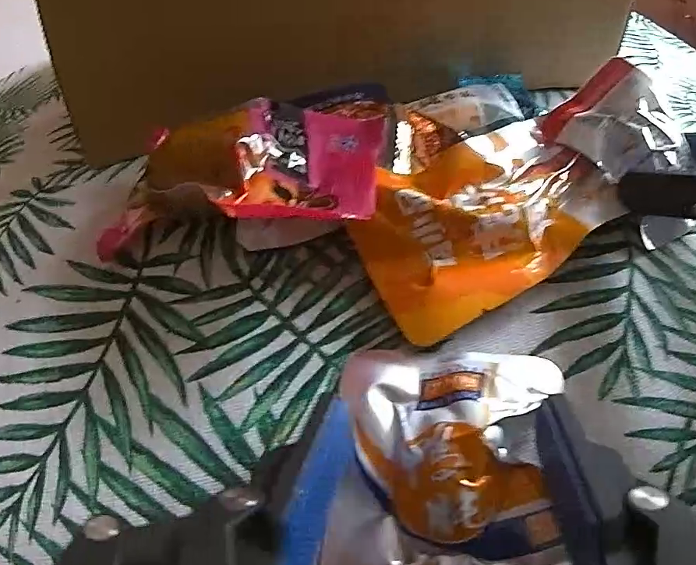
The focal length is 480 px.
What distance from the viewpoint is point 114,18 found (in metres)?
0.160

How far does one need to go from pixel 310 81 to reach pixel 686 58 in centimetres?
34.2

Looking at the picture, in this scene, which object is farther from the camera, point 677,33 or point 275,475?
point 677,33

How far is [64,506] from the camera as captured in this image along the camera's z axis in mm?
113

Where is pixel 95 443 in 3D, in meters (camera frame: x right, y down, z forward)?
(-0.080, 0.048, 0.126)

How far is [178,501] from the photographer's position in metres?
0.115

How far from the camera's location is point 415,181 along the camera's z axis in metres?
0.164

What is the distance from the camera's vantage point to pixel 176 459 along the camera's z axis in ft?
0.406

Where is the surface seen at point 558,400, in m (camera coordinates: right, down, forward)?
(0.046, 0.027, 0.098)

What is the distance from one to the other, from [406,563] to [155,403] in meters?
0.086

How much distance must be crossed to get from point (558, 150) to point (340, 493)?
0.156 m

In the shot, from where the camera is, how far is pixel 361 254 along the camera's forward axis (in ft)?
0.520

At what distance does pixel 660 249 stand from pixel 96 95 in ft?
0.837

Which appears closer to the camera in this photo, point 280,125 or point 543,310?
point 543,310

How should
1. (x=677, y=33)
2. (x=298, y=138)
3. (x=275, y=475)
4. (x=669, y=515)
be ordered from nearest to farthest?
(x=669, y=515), (x=275, y=475), (x=298, y=138), (x=677, y=33)

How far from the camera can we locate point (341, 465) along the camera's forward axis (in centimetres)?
10.4

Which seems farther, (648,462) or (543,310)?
(543,310)

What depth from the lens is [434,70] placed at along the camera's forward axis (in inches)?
8.79

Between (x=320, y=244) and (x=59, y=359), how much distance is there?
106 mm

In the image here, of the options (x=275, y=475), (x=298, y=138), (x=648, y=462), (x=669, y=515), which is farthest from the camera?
(x=298, y=138)

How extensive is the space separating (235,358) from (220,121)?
8.0 centimetres

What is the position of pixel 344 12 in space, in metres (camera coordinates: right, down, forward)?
(-0.007, -0.118, 0.188)

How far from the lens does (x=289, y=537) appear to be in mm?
72
